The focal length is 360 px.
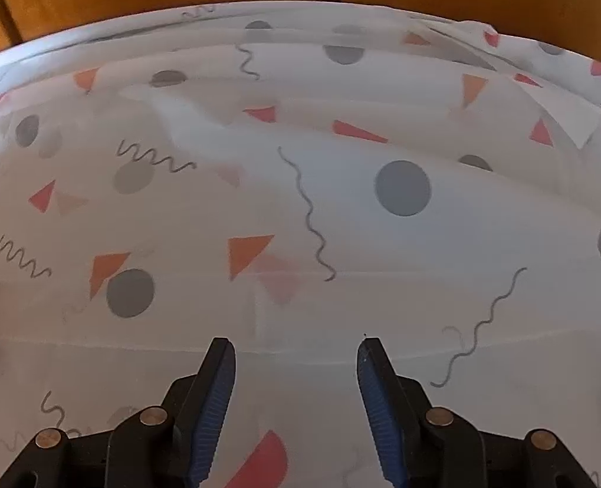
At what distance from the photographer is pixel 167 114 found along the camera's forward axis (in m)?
0.242

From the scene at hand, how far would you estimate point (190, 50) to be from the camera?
0.245 m

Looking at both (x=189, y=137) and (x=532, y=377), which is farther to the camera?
(x=189, y=137)

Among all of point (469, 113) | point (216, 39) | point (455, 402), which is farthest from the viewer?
point (216, 39)

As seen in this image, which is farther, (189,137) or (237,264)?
(189,137)

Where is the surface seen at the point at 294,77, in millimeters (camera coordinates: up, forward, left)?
(121, 244, 4)

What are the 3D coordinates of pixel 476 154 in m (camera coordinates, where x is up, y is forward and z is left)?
(0.066, 0.239, -0.130)

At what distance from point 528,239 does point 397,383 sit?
0.137 metres

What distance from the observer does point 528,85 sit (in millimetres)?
240

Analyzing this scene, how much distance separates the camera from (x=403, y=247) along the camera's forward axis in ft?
0.644

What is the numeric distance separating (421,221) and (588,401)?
6.25 inches

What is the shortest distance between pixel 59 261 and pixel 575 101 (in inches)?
16.70

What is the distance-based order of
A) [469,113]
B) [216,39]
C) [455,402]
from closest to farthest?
1. [455,402]
2. [469,113]
3. [216,39]

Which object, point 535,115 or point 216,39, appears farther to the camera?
point 216,39

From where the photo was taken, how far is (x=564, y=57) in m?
0.226

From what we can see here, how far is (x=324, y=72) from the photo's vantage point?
24.1 centimetres

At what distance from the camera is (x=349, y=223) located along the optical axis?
0.674 feet

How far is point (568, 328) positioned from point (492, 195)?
3.86 inches

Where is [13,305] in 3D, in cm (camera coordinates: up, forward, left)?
(-3.9, 17.8, 18.6)

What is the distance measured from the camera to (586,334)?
170 millimetres

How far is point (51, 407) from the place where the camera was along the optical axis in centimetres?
15.1

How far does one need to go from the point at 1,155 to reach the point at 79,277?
0.175 m

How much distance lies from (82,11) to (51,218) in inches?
10.36
